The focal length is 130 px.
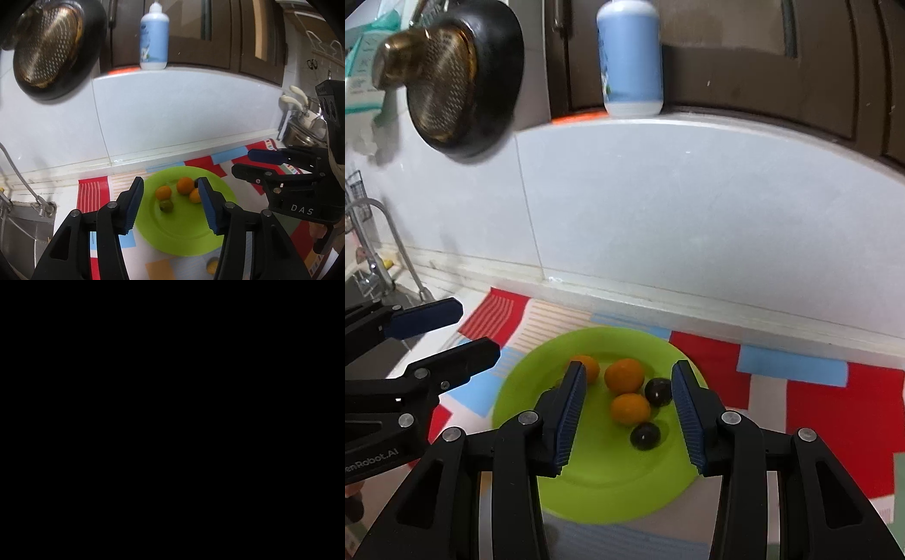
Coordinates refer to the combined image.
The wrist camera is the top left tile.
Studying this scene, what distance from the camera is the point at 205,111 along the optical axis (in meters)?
0.31

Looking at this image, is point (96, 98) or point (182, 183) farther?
point (182, 183)

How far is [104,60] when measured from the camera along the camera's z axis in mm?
226

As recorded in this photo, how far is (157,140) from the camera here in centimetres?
31.7

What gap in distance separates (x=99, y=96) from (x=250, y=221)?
280mm

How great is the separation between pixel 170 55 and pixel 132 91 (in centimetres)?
14.3

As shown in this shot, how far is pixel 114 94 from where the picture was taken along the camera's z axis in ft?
0.74

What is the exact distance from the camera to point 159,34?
186 millimetres

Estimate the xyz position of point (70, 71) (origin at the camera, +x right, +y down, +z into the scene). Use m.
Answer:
(-0.163, -0.121, 0.143)

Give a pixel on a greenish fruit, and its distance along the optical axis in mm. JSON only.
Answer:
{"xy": [166, 206], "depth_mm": 239}

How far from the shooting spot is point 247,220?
63 millimetres

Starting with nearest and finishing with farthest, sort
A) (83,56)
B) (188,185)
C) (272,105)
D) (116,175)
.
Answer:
(83,56), (188,185), (116,175), (272,105)

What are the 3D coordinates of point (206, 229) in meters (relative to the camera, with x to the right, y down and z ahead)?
(0.069, 0.160, 0.212)

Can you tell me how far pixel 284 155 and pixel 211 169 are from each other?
0.773 ft

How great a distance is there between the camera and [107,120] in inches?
9.76

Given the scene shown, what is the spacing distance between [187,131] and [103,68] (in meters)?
0.26

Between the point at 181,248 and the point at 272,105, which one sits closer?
the point at 181,248

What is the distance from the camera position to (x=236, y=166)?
137 mm
